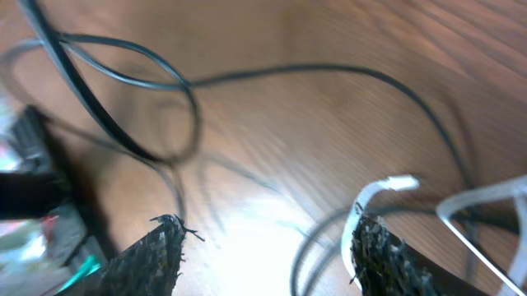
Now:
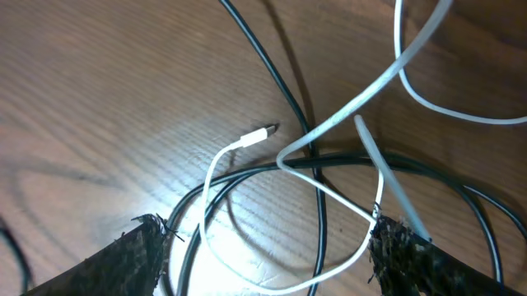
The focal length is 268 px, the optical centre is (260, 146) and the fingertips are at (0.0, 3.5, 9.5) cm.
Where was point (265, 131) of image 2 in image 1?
[411, 178]
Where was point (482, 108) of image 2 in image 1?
out of view
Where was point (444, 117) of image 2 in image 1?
out of view
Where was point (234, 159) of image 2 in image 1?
[382, 197]
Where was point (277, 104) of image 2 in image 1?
[431, 161]
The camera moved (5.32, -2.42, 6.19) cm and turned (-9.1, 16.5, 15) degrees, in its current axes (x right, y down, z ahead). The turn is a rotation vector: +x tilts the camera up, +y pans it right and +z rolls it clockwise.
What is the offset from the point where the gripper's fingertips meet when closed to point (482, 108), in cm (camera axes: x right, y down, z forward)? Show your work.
Same point in image 1: out of view, so can't triangulate
Depth by eye ≈ 16.4 cm
Right of the camera = (x − centre x) × depth / focal length = (482 − 260) × 16.4 / 268 = 13.6 cm
Down from the camera = (y − centre y) × depth / focal length = (108 − 146) × 16.4 / 268 = -2.3 cm
Offset = (right, down, depth) − fingertips = (13.6, -2.3, 16.4) − (0.0, 3.5, 9.5) = (13.6, -5.8, 6.9) cm
Between the fingers? no
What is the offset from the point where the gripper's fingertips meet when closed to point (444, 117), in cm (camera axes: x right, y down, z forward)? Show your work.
Same point in image 1: out of view, so can't triangulate
Depth by eye ≈ 16.7 cm
Right of the camera = (x − centre x) × depth / focal length = (444 − 260) × 16.7 / 268 = 11.5 cm
Down from the camera = (y − centre y) × depth / focal length = (117 − 146) × 16.7 / 268 = -1.8 cm
Offset = (right, down, depth) − fingertips = (11.5, -1.8, 16.7) − (0.0, 3.5, 9.5) = (11.5, -5.3, 7.2) cm
Between the fingers? no
